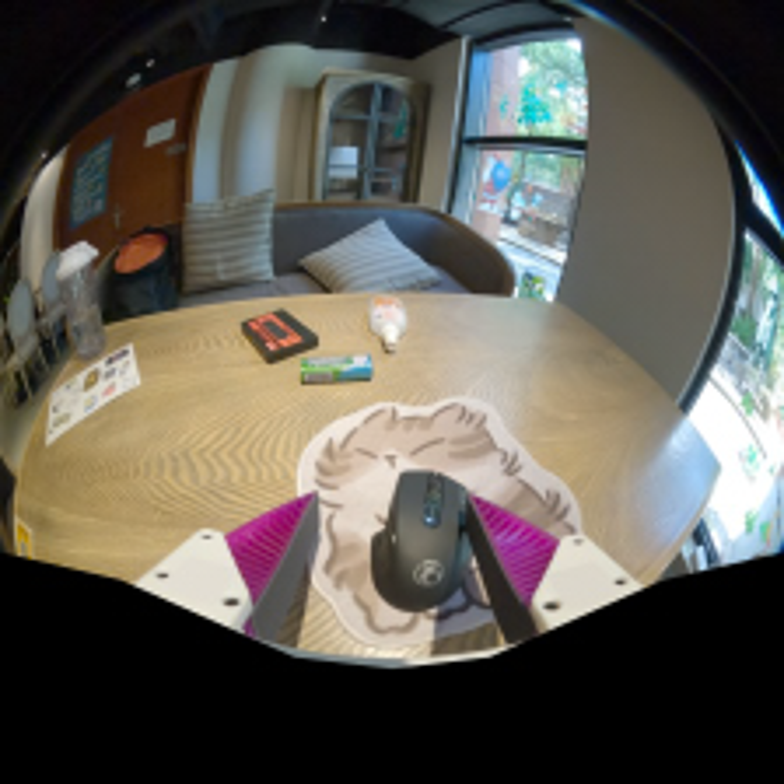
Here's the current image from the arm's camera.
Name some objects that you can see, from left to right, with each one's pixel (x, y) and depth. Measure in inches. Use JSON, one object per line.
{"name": "striped pillow", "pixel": [229, 243], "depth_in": 41.1}
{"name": "black and red box", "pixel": [278, 334], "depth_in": 16.2}
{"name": "green and blue box", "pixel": [348, 365], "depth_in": 14.2}
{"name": "cat-shaped mouse pad", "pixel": [355, 463], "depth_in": 10.8}
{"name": "striped pillow", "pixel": [372, 257], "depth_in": 46.4}
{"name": "clear plastic bottle", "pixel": [386, 316], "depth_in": 18.5}
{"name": "brown leather sofa", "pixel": [467, 264], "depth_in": 50.8}

